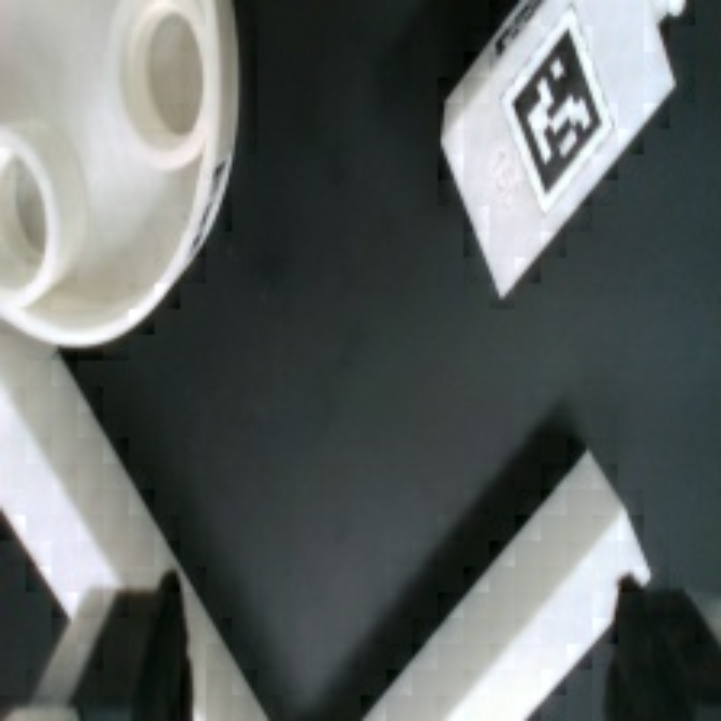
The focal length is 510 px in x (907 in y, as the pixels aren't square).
Distance of the point at 481,104 from the lens?
a: 8.7 cm
b: 15.6 cm
c: 4.9 cm
d: 27.7 cm
b
Distance of the point at 24,381 from the lens?
a: 4.1 cm
b: 2.0 cm
c: 17.6 cm
d: 8.5 cm
c
Distance of the point at 584,436 from the lens?
a: 11.2 cm
b: 21.2 cm
c: 5.9 cm
d: 3.1 cm
b
Distance of the point at 445,210 from the lens?
a: 42.0 cm
b: 28.5 cm
c: 19.4 cm
c
Distance of the point at 590,526 from the lens?
a: 19.3 cm
b: 33.3 cm
a
Distance of the point at 519,94 from the lens?
a: 15.6 cm
b: 31.8 cm
a
Report the depth value at the point at 252,233.
a: 8.9 cm
b: 19.3 cm
c: 4.1 cm
d: 1.9 cm
b
If you stretched a string from the point at 519,94 straight to the point at 584,436, how long would it be?
a: 2.3 cm
b: 9.6 cm
c: 4.7 cm
b
